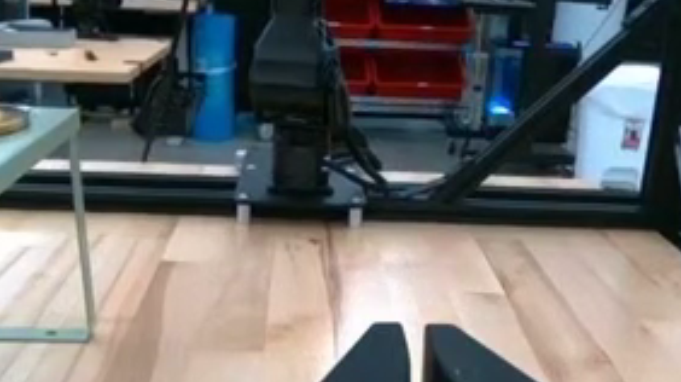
How much distance separates the camera from the surface at (409, 177)?
a. 45.3 cm
b. 84.6 cm
=> b. 84.6 cm
For the surface at (491, 64) and the surface at (658, 346), whose distance to the camera is larger?
a. the surface at (658, 346)
b. the surface at (491, 64)
=> b. the surface at (491, 64)
Give me the depth of the surface at (223, 373).
a. 47.6 cm
b. 73.0 cm
c. 112.0 cm
d. 31.0 cm
=> a. 47.6 cm
I want to know how far the surface at (182, 252) is from the camera.
a. 17.5 cm
b. 34.0 cm
c. 66.1 cm
=> c. 66.1 cm
